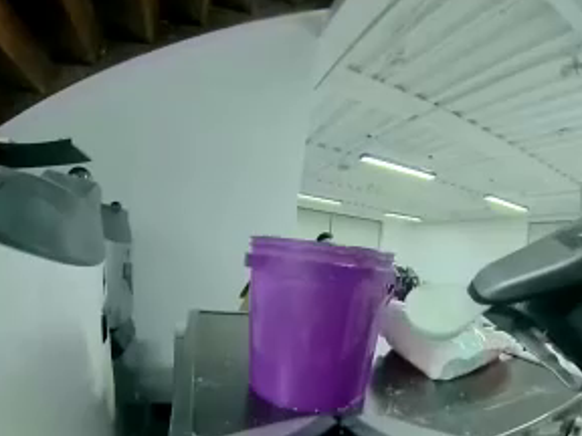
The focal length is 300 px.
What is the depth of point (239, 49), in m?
1.409
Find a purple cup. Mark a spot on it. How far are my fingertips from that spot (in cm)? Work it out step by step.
Where the fingertips would meet: pixel (354, 405), depth ≈ 11.0 cm
Purple cup: pixel (318, 299), depth ≈ 27.0 cm
Ahead = object depth − fingertip depth = 27.0 − 11.0 = 16.0 cm
Right of the fingertips ≈ -2.2 cm
Down from the fingertips ≈ -2.2 cm
Total distance = √(ahead² + right² + down²) = √(16.0² + (-2.2)² + (-2.2)²) = 16.3 cm
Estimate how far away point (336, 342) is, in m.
0.281
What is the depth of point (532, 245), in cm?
18.5
